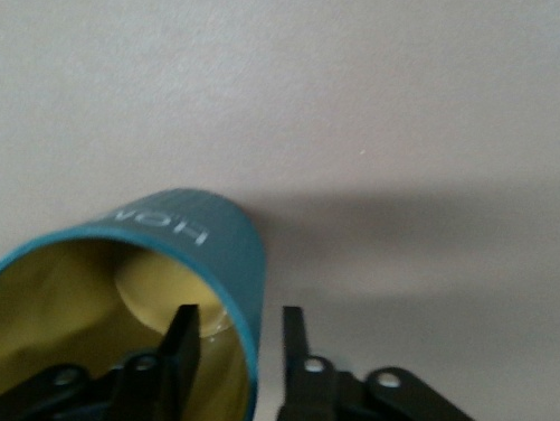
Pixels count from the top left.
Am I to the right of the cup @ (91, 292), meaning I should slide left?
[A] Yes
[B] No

[A]

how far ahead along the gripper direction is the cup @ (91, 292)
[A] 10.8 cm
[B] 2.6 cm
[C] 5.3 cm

[B]

